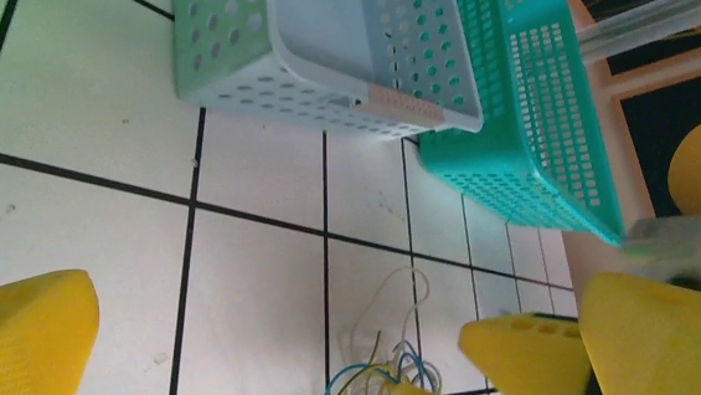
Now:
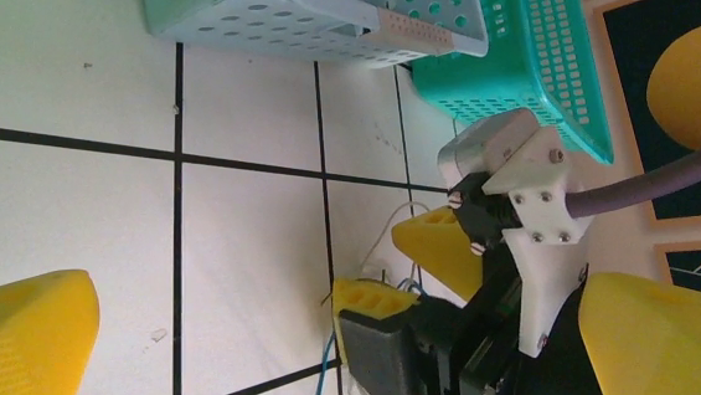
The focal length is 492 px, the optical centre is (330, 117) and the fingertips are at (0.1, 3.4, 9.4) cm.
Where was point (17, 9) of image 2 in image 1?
[77, 74]
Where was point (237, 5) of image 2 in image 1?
[248, 76]
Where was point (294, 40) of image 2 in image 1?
[301, 109]
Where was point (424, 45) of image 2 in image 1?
[419, 118]
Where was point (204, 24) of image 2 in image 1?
[222, 91]
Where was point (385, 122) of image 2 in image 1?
[389, 190]
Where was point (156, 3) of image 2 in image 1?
[186, 73]
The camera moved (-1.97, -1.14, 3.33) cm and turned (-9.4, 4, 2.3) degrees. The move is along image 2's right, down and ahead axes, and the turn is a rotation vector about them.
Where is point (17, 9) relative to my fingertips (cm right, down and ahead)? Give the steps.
Same point in image 1: (77, 74)
Lens distortion: small
With the camera's turn undone = (77, 74) rotated by (9.4, -4, -2.3) degrees = (21, -1)
Shift in y = -1 - 9 = -10 px
Pixels from centre = -1 - 117 = -118 px
Depth = (focal length * move down - pixels from centre * move ahead) / shift = (492 * (-1.14) - (-118) * 3.33) / (-10) = (-560.88 - (-392.94)) / (-10) = -167.94 / (-10) = 16.8 cm
Right of the camera = (x - centre x) * depth / focal length = (17 - 330) * 16.8 / 492 = -10.7 cm
Down from the camera = (y - centre y) * depth / focal length = (9 - 117) * 16.8 / 492 = -3.7 cm
From the fingertips = (right, down, depth) - fingertips = (-10.7, -3.7, 16.8) - (0.1, 3.4, 9.4) = (-10.8, -7.1, 7.4) cm
Between the fingers? no
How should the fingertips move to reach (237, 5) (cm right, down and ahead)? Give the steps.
Same point in image 1: (248, 76)
Lens distortion: small
With the camera's turn undone = (248, 76) rotated by (9.4, -4, -2.3) degrees = (206, -4)
Shift in x = 206 - 237 = -31 px
Pixels from centre = 206 - 330 = -124 px
Depth = (focal length * move right - pixels from centre * move ahead) / shift = (492 * (-1.97) - (-124) * 3.33) / (-31) = (-969.24 - (-412.92)) / (-31) = -556.32 / (-31) = 17.9 cm
Right of the camera = (x - centre x) * depth / focal length = (237 - 330) * 17.9 / 492 = -3.4 cm
Down from the camera = (y - centre y) * depth / focal length = (5 - 117) * 17.9 / 492 = -4.1 cm
From the fingertips = (right, down, depth) - fingertips = (-3.4, -4.1, 17.9) - (0.1, 3.4, 9.4) = (-3.5, -7.5, 8.5) cm
Between the fingers? no
